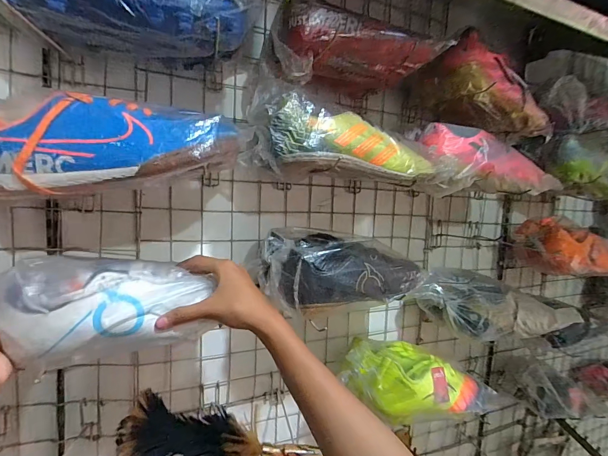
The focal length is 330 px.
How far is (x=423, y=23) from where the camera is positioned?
707mm

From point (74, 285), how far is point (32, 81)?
0.993 ft

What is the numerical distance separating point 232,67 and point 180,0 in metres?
0.212

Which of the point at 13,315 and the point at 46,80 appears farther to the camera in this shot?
the point at 46,80

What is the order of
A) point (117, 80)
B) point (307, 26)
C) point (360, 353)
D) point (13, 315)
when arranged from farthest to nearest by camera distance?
point (360, 353)
point (117, 80)
point (307, 26)
point (13, 315)

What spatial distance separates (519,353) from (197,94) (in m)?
0.920

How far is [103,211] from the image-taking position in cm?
49.5

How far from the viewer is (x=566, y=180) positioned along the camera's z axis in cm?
72.9

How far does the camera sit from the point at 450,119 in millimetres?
661

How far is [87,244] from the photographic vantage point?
1.621 ft

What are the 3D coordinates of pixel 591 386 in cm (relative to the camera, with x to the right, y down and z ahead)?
(83.6, 46.3, 96.3)

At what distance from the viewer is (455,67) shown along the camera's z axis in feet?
1.824

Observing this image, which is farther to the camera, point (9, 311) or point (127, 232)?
point (127, 232)

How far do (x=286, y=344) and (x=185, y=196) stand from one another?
1.051 ft

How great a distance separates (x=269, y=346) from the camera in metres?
0.346

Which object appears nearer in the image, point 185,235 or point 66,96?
point 66,96

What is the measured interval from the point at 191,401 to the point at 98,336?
1.005ft

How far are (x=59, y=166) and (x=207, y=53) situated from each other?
229 millimetres

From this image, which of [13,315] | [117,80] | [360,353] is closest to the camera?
[13,315]

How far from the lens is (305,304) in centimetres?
47.2

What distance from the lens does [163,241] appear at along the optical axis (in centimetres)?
54.1

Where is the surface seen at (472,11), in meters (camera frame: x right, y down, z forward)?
(0.339, -0.437, 0.668)

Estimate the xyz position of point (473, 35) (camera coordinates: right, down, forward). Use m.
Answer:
(0.276, -0.314, 0.540)
